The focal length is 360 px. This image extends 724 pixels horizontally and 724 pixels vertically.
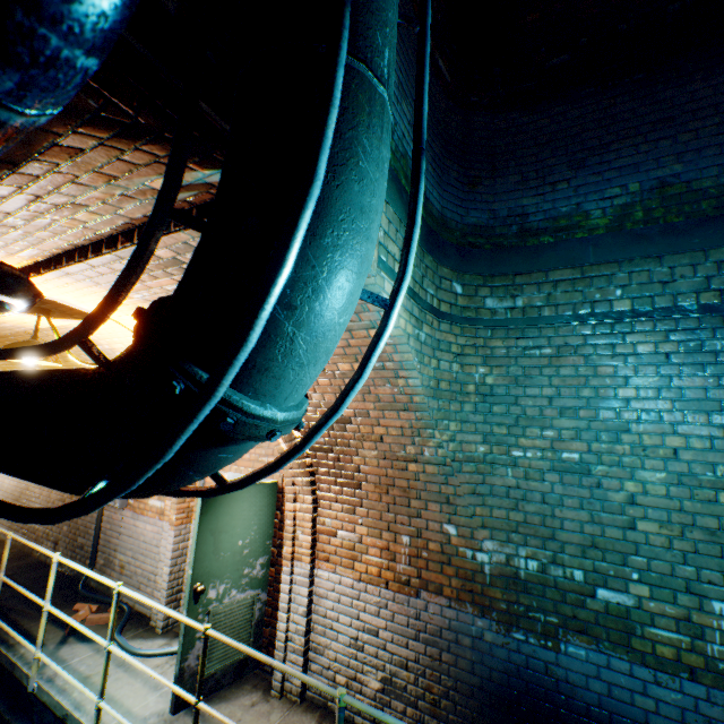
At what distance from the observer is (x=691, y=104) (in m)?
3.13

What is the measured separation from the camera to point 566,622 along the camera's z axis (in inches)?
114

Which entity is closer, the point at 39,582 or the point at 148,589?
the point at 148,589

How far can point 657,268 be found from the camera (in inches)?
120

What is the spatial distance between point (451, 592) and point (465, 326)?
2.48m

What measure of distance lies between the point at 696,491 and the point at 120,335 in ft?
18.5

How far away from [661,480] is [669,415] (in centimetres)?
50

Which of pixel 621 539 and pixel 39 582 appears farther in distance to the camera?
pixel 39 582

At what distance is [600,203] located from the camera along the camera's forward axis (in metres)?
3.34

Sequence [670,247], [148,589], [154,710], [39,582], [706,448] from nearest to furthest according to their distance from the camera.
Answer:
1. [706,448]
2. [670,247]
3. [154,710]
4. [148,589]
5. [39,582]

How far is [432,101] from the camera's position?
351cm

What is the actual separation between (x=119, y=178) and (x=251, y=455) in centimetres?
408

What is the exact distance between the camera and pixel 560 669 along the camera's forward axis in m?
2.87

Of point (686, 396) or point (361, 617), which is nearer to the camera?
point (686, 396)

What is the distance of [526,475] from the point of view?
10.6ft

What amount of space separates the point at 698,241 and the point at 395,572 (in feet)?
12.9

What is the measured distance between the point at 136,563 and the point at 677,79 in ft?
28.4

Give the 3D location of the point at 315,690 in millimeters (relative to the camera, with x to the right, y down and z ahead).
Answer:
(-494, 3456, 3807)

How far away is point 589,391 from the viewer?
10.2 feet

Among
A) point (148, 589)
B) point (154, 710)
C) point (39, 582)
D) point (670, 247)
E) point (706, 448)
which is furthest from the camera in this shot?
point (39, 582)

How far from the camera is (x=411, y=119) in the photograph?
3020 mm

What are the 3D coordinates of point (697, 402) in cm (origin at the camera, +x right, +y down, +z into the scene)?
(256, 31, 277)

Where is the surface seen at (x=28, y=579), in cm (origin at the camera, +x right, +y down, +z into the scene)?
(-554, 362, 602)
